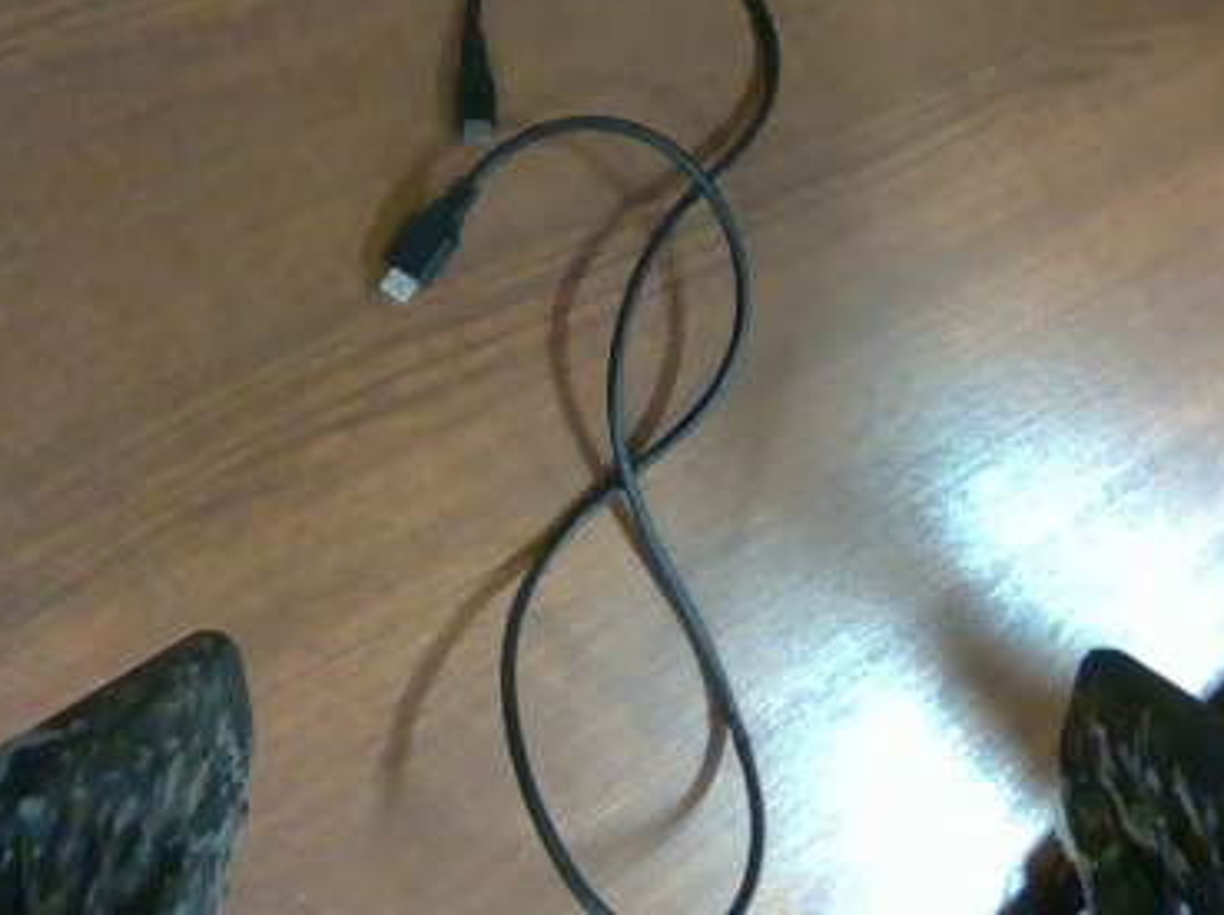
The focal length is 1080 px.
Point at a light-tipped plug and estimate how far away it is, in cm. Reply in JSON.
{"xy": [429, 233], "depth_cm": 41.1}
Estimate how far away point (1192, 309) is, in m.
0.573
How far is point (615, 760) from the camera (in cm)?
41.7
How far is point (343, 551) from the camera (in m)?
0.390
